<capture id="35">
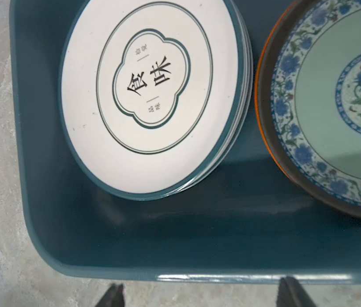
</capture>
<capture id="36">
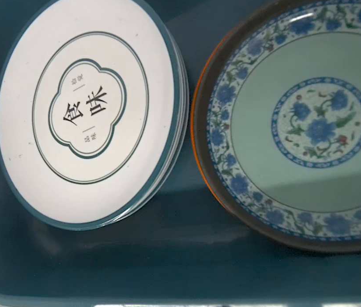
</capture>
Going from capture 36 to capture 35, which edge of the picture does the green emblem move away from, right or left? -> left
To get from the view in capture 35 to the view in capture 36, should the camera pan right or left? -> right
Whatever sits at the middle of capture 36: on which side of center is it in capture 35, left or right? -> right
